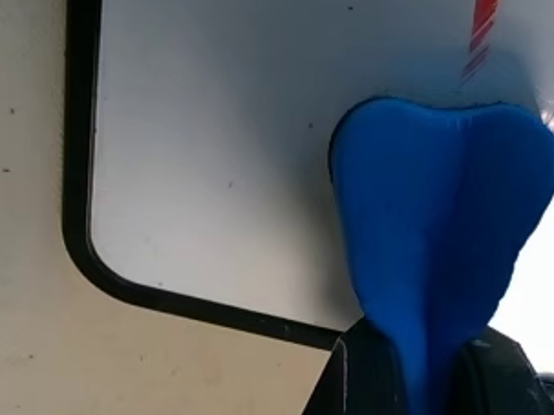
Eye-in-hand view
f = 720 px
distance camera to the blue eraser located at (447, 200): 10.6 centimetres
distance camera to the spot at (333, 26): 11.2 centimetres
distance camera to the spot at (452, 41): 11.0 centimetres
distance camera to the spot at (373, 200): 10.7 centimetres
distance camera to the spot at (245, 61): 11.6 centimetres
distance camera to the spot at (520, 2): 10.6 centimetres
